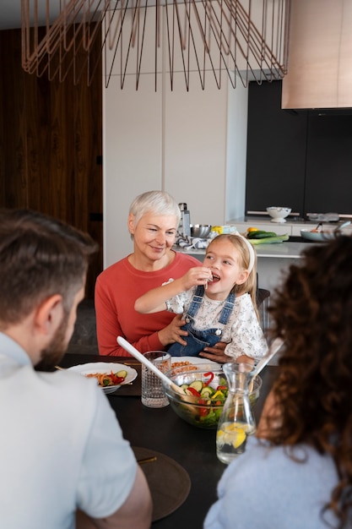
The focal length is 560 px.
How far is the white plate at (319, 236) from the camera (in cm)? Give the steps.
Endpoints: (300, 235), (334, 236)
Real size ≈ 24.5 cm
Size in the image = √((334 − 300)² + (236 − 235)²) = 34 px
Depth = focal length × real size ÷ size in the image = 560 × 24.5 ÷ 34 = 403.5 cm
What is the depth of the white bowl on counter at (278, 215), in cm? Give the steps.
Endpoints: (266, 209), (291, 211)
Real size ≈ 21.9 cm
Size in the image = √((291 − 266)² + (211 − 209)²) = 25 px
Depth = focal length × real size ÷ size in the image = 560 × 21.9 ÷ 25 = 490.6 cm
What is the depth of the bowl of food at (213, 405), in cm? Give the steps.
Endpoints: (162, 386), (261, 386)
Real size ≈ 23.8 cm
Size in the image = 261 − 162 = 99 px
Depth = focal length × real size ÷ size in the image = 560 × 23.8 ÷ 99 = 134.6 cm
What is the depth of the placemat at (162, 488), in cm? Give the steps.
Endpoints: (134, 446), (155, 521)
Real size ≈ 15.1 cm
Size in the image = √((155 − 134)² + (521 − 446)²) = 78 px
Depth = focal length × real size ÷ size in the image = 560 × 15.1 ÷ 78 = 108.4 cm
